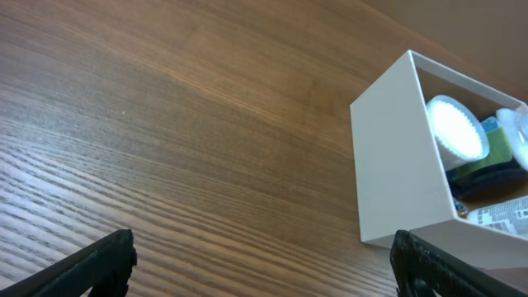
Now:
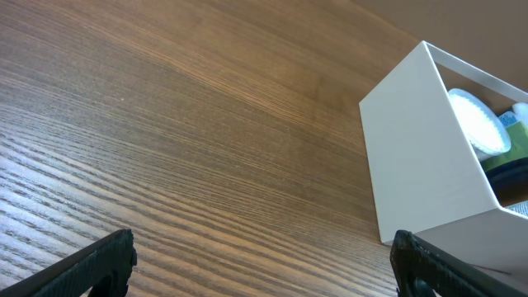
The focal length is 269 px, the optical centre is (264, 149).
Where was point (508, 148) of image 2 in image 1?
[486, 154]
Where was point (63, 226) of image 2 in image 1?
[75, 231]
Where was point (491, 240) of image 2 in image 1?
[457, 242]
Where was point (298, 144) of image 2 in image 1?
[287, 149]
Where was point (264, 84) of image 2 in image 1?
[257, 90]
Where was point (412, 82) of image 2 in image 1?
[397, 90]
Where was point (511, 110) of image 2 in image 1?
[494, 115]
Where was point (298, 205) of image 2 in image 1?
[284, 207]
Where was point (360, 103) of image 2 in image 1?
[351, 105]
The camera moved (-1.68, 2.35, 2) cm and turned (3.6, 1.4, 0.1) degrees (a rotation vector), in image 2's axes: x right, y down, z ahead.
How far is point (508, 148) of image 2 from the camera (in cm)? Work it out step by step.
Same point in image 1: (486, 154)
Lens distortion: small
Corrected for the turn = (486, 154) rotated by (-3.6, -1.4, -0.1) degrees = (476, 170)
Shift in x = 476 - 508 = -32 px
Pixels from centre = 476 - 264 = 212 px
Depth = (focal length × move right - pixels from centre × move ahead) / shift = (269 × (-1.68) - 212 × 2) / (-32) = (-451.92 - 424) / (-32) = -875.92 / (-32) = 27.4 cm
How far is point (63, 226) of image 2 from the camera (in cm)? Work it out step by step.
Same point in image 1: (75, 231)
Lens distortion: small
Corrected for the turn = (75, 231) rotated by (-3.6, -1.4, -0.1) degrees = (61, 252)
Shift in y = 252 - 226 = 26 px
Pixels from centre = 252 - 149 = 103 px
Depth = (focal length × move down - pixels from centre × move ahead) / shift = (269 × 2.35 - 103 × 2) / 26 = (632.15 - 206) / 26 = 426.15 / 26 = 16.4 cm
